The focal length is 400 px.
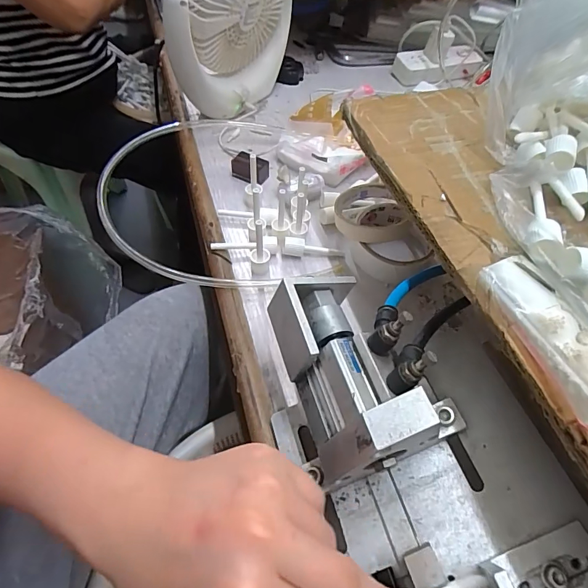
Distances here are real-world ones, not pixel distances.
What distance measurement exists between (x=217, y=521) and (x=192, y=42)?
47.0cm

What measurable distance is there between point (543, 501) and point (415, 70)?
24.45 inches

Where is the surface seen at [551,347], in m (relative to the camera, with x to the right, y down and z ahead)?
(0.121, 0.025, 0.182)

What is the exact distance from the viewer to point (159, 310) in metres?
0.436

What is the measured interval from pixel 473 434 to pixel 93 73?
92.0 cm

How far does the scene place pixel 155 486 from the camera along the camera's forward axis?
0.202 meters

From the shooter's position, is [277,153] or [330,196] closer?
[330,196]

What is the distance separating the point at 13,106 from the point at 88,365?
63.0 centimetres

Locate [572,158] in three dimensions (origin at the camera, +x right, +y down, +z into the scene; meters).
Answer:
(0.185, -0.090, 0.244)

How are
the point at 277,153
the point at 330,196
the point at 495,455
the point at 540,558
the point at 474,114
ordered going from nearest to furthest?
the point at 540,558 → the point at 495,455 → the point at 474,114 → the point at 330,196 → the point at 277,153

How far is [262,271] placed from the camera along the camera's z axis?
1.299ft

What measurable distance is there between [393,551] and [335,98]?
46.9cm

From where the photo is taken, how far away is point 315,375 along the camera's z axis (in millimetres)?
261

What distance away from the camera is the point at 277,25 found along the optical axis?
0.521 m

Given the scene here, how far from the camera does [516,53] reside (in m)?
0.274

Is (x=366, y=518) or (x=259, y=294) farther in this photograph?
(x=259, y=294)

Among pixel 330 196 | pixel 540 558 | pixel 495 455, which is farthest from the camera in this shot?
pixel 330 196

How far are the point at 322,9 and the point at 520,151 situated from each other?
2.030ft

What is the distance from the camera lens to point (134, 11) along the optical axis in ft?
7.131

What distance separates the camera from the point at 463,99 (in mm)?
346

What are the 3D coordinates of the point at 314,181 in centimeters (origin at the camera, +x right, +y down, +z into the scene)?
(2.4, -12.9, 44.0)

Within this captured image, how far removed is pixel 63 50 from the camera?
2.420ft

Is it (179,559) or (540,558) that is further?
(540,558)
